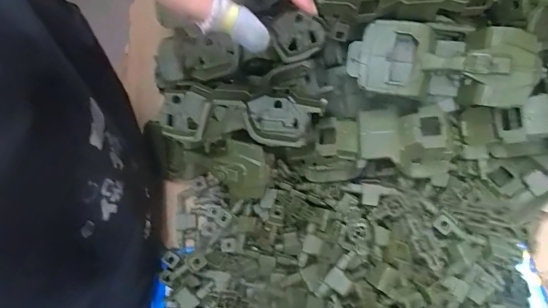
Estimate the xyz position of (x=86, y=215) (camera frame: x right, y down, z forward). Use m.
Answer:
(-0.136, 0.045, 0.288)

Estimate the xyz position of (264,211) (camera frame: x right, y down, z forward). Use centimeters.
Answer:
(-1.2, 7.3, 51.1)

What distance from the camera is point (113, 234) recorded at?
334mm

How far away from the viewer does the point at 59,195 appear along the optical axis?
0.806 ft

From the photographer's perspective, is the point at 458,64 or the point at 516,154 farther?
the point at 516,154

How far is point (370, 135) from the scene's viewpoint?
0.46 m

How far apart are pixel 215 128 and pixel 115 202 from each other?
173 mm

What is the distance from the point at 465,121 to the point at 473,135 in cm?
1.9

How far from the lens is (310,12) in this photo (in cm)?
29.2

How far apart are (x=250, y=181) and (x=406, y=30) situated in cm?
23.8

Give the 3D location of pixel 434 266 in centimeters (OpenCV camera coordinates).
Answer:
(17.0, 11.9, 42.5)

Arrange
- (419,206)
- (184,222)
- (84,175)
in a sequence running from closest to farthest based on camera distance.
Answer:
(84,175) → (419,206) → (184,222)

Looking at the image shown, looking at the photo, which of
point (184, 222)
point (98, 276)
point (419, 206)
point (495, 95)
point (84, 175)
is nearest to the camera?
point (84, 175)

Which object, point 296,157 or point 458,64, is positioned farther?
point 296,157

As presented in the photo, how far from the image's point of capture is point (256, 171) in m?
0.46

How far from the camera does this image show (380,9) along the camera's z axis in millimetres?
423

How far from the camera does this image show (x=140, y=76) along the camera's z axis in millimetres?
638

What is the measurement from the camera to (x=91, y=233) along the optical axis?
29.7cm

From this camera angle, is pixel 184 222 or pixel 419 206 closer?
pixel 419 206

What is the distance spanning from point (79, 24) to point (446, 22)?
15.08 inches

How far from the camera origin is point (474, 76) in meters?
0.41

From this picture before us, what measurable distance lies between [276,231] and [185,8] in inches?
11.28

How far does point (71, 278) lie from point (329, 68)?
1.263ft
